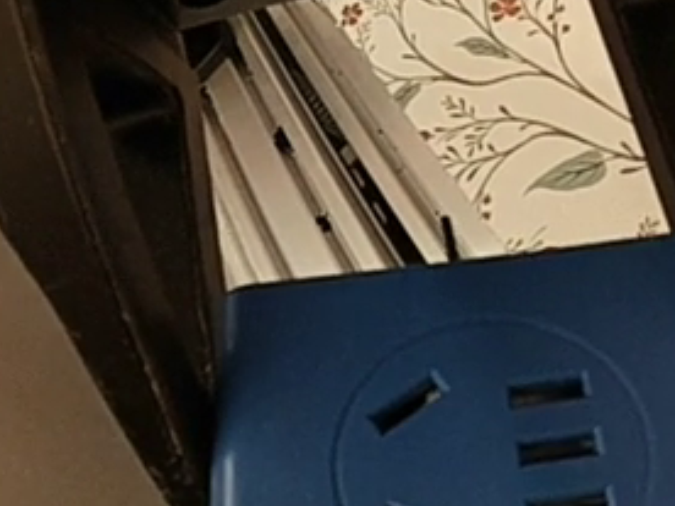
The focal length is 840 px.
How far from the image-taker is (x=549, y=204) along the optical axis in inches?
12.22

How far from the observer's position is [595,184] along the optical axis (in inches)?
11.82

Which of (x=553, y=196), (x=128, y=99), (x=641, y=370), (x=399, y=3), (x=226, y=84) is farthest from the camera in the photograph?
(x=226, y=84)

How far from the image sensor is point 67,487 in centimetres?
44.9

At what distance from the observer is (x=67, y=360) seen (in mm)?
479

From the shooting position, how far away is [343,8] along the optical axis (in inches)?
16.63

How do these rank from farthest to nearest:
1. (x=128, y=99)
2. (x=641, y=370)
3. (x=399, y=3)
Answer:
(x=399, y=3), (x=128, y=99), (x=641, y=370)

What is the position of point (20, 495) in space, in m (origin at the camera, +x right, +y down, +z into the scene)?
(-0.198, 0.147, 0.478)

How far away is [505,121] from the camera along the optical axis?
335 millimetres

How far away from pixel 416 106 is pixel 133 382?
29.9 centimetres

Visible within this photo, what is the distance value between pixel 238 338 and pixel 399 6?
0.332 m

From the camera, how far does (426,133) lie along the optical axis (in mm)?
359

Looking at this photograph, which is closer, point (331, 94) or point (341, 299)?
point (341, 299)

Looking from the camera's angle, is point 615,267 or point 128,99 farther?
point 128,99

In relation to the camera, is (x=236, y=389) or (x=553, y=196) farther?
(x=553, y=196)

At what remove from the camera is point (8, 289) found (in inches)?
21.71

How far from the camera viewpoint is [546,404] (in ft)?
0.266

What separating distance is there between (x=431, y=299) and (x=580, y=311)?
0.053ft

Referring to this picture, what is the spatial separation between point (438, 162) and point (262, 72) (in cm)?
14.1

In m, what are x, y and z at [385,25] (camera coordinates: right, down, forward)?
(0.022, -0.111, 0.398)

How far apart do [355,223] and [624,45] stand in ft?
0.867

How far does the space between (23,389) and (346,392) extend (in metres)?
0.470

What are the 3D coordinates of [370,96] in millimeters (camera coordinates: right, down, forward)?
(15, -73, 389)
